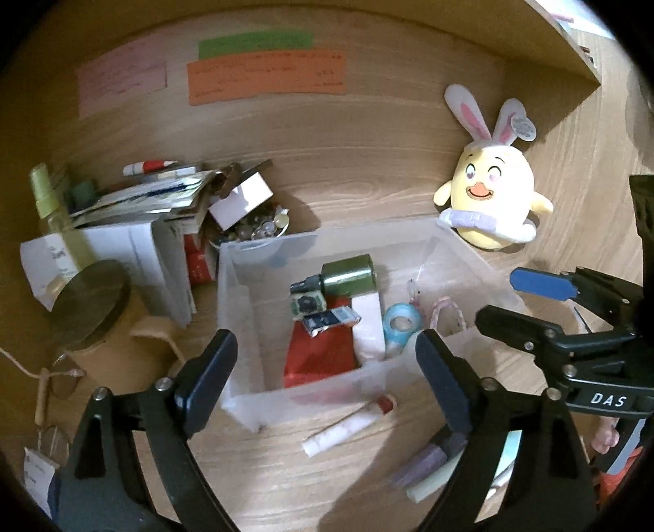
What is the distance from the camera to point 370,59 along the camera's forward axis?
25.8cm

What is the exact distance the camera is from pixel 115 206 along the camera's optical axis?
7.22 inches

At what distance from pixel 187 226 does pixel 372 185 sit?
0.28 m

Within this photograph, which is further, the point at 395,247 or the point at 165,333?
the point at 395,247

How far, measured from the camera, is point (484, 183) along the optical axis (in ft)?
1.01

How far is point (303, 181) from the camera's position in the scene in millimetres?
351

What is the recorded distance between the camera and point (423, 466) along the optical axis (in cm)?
13.4

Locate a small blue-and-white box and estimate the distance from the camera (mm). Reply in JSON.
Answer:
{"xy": [331, 321], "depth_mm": 232}

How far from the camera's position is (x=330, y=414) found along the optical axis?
0.18 m

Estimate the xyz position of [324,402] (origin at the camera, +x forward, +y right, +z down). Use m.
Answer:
(0.160, -0.002, 0.098)

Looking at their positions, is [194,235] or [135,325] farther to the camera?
[194,235]

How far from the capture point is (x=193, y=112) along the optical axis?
244 mm

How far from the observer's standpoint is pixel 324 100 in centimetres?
28.6

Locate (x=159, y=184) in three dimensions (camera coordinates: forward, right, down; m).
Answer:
(0.206, -0.171, -0.082)

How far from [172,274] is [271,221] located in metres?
0.14

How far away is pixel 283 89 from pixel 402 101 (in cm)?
17.7

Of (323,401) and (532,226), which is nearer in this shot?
(323,401)

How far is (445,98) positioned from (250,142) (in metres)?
0.31
